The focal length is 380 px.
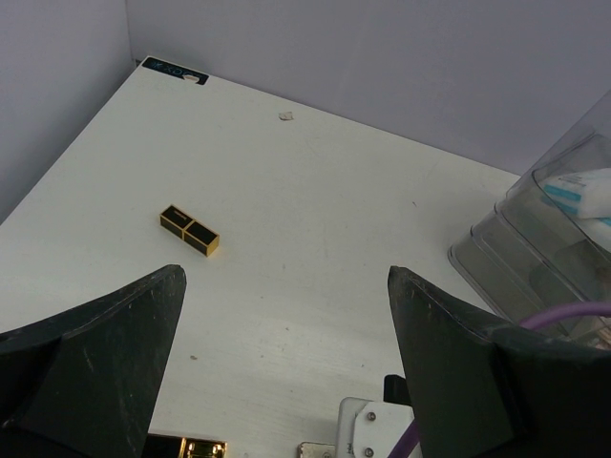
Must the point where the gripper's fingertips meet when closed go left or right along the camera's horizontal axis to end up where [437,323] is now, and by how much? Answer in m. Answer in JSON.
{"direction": "right", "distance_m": 0.041}

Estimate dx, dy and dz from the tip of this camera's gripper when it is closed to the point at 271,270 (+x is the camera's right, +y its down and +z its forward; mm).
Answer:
(-28, 30, 317)

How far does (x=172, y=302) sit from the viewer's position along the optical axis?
0.455 feet

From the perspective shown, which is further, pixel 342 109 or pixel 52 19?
pixel 342 109

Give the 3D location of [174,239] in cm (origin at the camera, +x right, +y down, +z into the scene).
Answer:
(-15.2, 0.9, 45.8)

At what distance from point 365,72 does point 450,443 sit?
630 mm

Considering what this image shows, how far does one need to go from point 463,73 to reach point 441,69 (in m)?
0.036

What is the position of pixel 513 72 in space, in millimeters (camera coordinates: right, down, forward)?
(339, -252, 584)

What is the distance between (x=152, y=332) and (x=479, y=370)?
3.73 inches

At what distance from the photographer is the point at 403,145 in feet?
2.272

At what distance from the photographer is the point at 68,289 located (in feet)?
1.285

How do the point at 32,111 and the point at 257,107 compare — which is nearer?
the point at 32,111

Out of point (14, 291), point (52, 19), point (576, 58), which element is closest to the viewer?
point (14, 291)

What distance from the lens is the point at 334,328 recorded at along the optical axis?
44.1 cm

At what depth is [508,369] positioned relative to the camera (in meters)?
0.063

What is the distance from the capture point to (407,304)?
0.407ft

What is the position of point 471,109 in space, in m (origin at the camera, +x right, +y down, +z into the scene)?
(0.299, -0.214, 0.644)

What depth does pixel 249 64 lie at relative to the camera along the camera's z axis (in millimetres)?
650

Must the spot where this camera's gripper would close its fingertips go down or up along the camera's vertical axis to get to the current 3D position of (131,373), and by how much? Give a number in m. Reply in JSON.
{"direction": "down", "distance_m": 0.023}

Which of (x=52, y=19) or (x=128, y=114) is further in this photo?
(x=128, y=114)

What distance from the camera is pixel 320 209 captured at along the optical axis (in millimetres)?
547

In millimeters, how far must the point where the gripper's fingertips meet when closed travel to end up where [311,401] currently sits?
285

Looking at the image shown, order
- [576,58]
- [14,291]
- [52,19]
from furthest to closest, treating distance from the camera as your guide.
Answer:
[576,58]
[52,19]
[14,291]

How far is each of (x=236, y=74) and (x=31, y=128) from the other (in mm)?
339

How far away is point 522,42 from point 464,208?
26.0 cm

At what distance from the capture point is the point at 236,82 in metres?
0.680

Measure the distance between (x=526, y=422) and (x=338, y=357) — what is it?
0.377 meters
